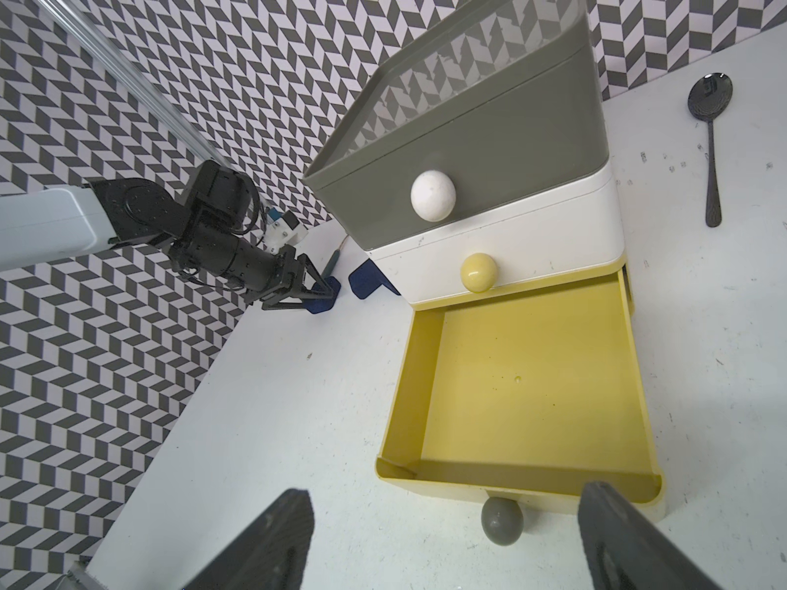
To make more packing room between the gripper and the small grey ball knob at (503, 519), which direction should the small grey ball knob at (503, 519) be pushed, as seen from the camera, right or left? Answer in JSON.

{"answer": "right"}

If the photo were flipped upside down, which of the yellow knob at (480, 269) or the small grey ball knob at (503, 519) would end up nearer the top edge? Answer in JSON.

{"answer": "the small grey ball knob"}

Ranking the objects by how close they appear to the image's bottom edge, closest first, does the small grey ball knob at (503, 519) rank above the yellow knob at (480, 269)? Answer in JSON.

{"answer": "yes"}

